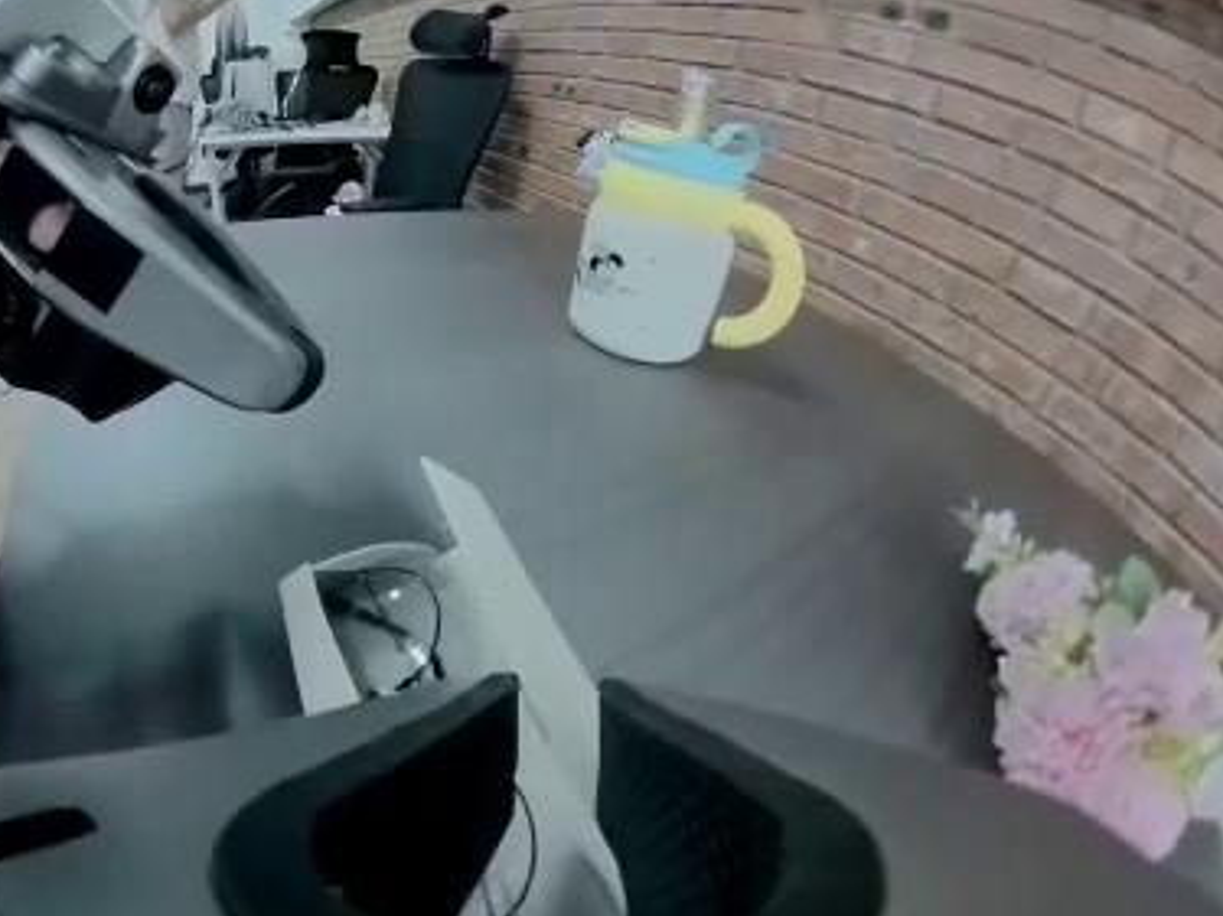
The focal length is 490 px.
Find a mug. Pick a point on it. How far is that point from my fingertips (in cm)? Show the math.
Where the fingertips would meet: at (525, 677), depth ~ 10.7 cm
Mug: at (657, 246), depth ~ 32.3 cm
Forward = object depth - fingertip depth = 32.3 - 10.7 = 21.6 cm
Right of the fingertips ~ 7.7 cm
Down from the fingertips ~ -19.2 cm
Distance = sqrt(forward**2 + right**2 + down**2) = sqrt(21.6**2 + 7.7**2 + (-19.2)**2) = 29.9 cm
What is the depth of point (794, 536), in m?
0.251
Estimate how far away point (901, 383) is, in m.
0.462
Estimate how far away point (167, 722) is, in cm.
12.5
